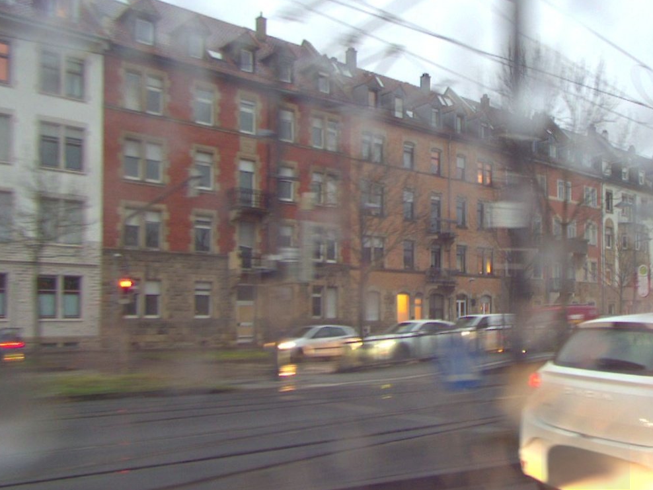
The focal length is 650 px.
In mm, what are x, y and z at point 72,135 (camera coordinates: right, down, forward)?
(-12379, -5128, 34735)

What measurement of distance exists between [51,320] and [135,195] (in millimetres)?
7389

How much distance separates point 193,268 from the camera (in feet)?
122

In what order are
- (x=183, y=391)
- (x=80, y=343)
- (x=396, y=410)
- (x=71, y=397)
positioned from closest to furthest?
(x=396, y=410) → (x=71, y=397) → (x=183, y=391) → (x=80, y=343)

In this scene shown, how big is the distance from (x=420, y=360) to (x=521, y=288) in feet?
4.16

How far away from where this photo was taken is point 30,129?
33501 millimetres

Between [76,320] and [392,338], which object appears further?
[76,320]

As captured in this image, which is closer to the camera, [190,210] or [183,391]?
[183,391]

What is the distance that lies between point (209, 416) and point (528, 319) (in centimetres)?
527

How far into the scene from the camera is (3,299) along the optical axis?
106 feet

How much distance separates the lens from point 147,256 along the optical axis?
36.0m

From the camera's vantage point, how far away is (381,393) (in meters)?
6.64

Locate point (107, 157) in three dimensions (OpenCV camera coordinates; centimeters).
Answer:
(-1096, -416, 3532)

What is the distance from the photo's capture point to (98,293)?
34.5 metres

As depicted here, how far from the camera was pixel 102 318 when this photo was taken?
34.4 meters

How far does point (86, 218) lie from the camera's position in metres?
34.5

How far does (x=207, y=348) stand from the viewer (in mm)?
31427

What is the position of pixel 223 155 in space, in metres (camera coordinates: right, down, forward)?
(-5.75, -4.91, 39.08)

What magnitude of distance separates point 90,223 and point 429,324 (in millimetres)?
30666

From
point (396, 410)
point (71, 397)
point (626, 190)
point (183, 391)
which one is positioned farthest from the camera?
point (626, 190)

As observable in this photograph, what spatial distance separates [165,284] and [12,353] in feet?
51.1

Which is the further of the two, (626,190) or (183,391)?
(626,190)

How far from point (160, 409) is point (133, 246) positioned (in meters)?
26.3
